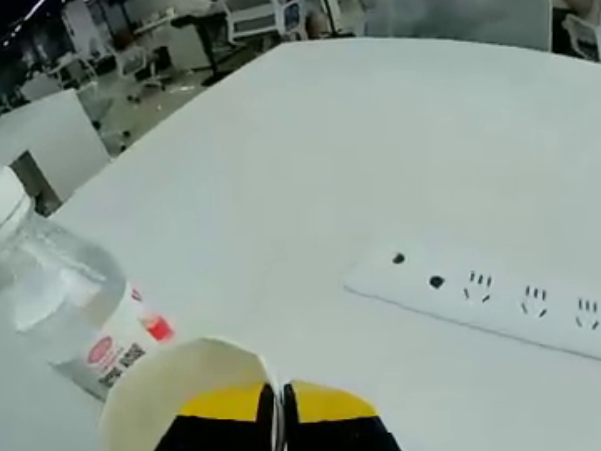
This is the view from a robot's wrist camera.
Q: distance from camera to the surface at x=493, y=283? Use cm. Return JSON.
A: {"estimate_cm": 27.7}
Q: distance from camera to the surface at x=565, y=184? Use cm. Return JSON.
A: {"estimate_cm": 34.5}
Q: distance from camera to the surface at x=441, y=316? Use cm. Return JSON.
A: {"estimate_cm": 26.7}
Q: distance from camera to the surface at x=331, y=132? Use cm. Return JSON.
A: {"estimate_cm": 52.1}
Q: distance from camera to the surface at x=401, y=396? Use cm. Return JSON.
A: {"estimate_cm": 22.6}
Q: distance from camera to the surface at x=229, y=166? Use cm. Return JSON.
A: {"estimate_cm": 50.8}
Q: Check: the surface at x=530, y=361 nearer than 40 cm to camera? Return JSON.
A: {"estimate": true}
